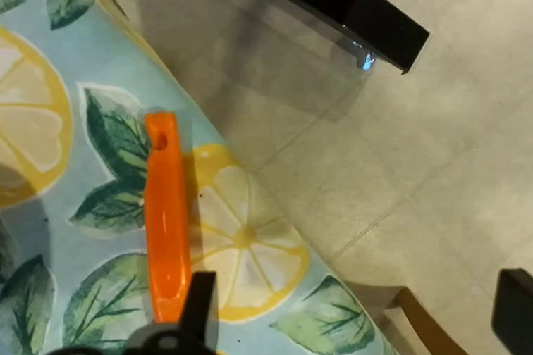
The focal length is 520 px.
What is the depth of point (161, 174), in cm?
21.0
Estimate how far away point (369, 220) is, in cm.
101.6
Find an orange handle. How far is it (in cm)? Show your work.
Pixel: (166, 191)
Edge pixels: (145, 218), (187, 215)
Span in the image = sqrt((187 - 145)^2 + (218 - 215)^2) = 42 px
Actual span: about 1.7 cm
Distance from the camera = focal length * actual span / span in the image = 520 * 1.7 / 42 = 21.0 cm
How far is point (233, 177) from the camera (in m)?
0.221
